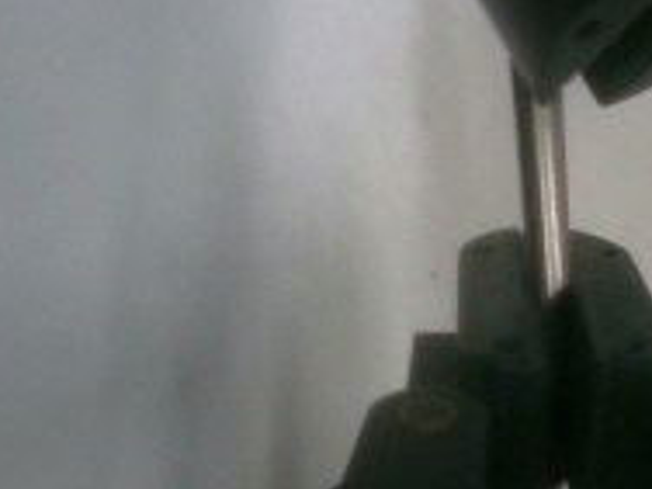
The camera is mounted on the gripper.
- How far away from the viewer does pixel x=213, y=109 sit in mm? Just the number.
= 129
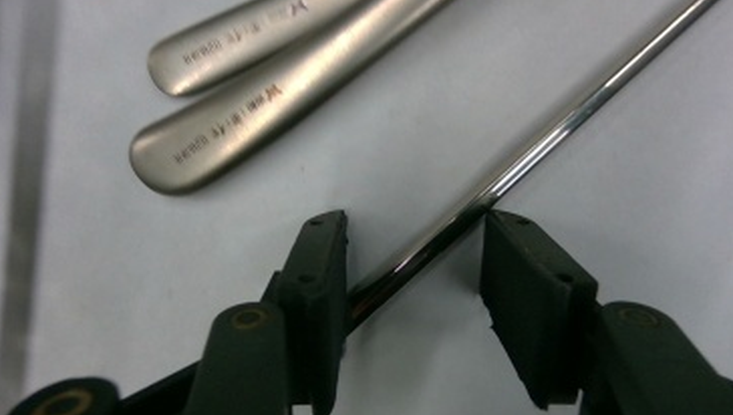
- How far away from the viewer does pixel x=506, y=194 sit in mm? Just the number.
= 103
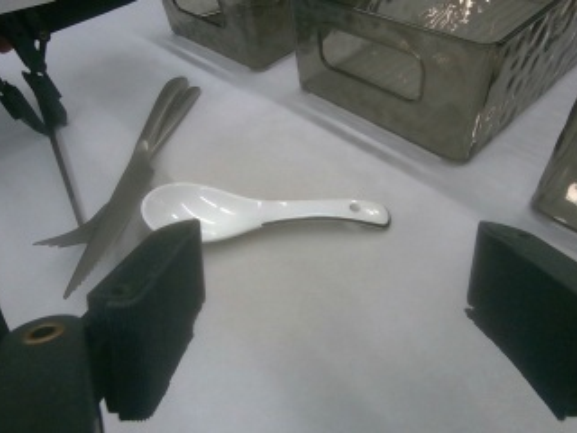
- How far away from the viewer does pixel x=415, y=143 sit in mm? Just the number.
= 253
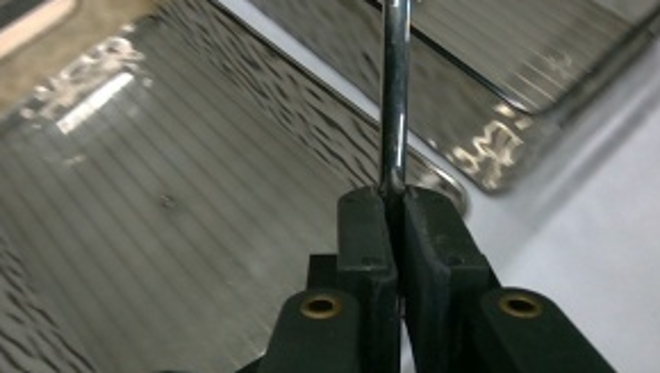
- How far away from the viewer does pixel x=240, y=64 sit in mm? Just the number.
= 263
